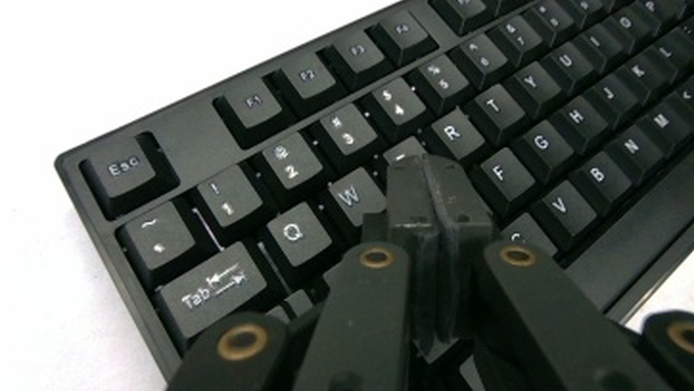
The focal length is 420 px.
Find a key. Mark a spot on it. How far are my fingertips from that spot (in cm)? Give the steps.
Where the fingertips would meet: pixel (422, 189), depth ≈ 11.4 cm
Key: pixel (125, 167), depth ≈ 10.9 cm
Ahead = object depth − fingertip depth = 10.9 − 11.4 = -0.5 cm
Right of the fingertips ≈ -7.8 cm
Down from the fingertips ≈ -0.6 cm
Distance = √(ahead² + right² + down²) = √((-0.5)² + (-7.8)² + (-0.6)²) = 7.8 cm
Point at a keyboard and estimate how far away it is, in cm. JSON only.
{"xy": [579, 69], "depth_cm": 15.0}
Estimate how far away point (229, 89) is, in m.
0.124
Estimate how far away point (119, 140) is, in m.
0.113
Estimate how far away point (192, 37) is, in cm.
15.5
